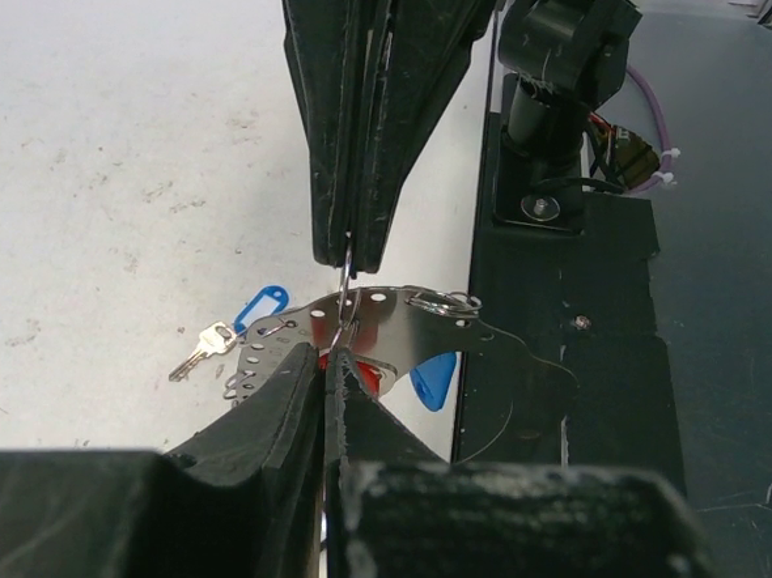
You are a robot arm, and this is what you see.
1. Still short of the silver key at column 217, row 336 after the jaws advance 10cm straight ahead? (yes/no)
yes
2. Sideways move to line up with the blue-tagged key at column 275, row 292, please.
left: 5cm
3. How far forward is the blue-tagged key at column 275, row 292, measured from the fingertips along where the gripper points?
18cm
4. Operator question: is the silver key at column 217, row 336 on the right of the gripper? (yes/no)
no
